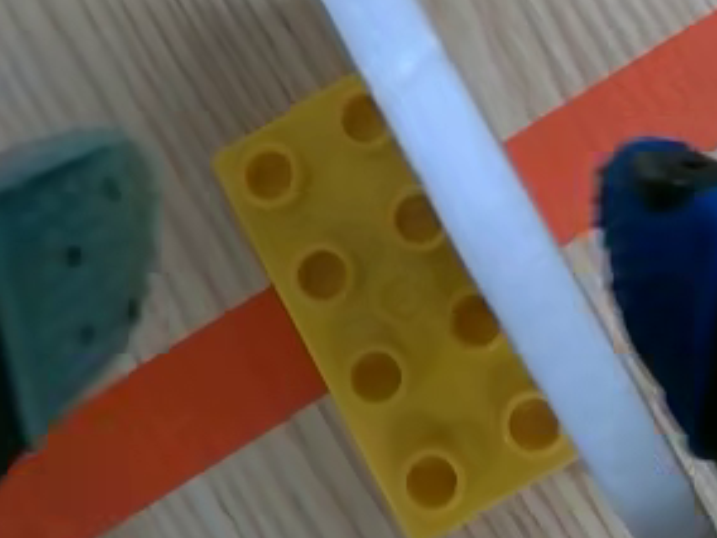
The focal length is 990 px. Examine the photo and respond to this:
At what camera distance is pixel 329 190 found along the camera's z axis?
14.6 centimetres

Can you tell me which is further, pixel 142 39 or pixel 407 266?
pixel 142 39

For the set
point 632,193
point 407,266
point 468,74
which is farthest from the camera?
point 468,74

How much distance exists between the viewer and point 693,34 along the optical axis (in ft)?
0.546

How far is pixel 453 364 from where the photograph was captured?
0.467 ft

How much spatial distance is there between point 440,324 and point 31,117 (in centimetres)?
8.6

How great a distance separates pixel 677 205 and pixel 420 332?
0.148 feet

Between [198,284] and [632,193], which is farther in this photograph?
[198,284]

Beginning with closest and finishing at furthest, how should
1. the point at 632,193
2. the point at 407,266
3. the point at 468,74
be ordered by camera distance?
1. the point at 632,193
2. the point at 407,266
3. the point at 468,74

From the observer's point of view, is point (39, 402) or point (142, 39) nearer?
point (39, 402)

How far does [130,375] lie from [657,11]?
0.364 feet

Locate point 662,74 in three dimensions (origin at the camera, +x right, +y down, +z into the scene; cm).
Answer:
(5.3, -3.4, 16.7)

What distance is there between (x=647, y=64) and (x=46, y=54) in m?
0.107

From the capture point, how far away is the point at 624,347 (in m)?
0.164

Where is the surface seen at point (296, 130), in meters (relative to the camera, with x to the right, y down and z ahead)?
(-0.009, -0.021, 0.146)

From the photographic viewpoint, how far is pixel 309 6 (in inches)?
6.88

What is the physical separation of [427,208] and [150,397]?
63 millimetres

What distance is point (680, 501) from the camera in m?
0.095

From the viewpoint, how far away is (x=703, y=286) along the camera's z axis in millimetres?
108

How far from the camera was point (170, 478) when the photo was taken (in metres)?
0.174

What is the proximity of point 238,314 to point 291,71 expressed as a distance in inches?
1.70

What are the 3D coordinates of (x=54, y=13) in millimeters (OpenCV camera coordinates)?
(-55, -46, 180)

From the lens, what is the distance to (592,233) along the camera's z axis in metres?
0.168
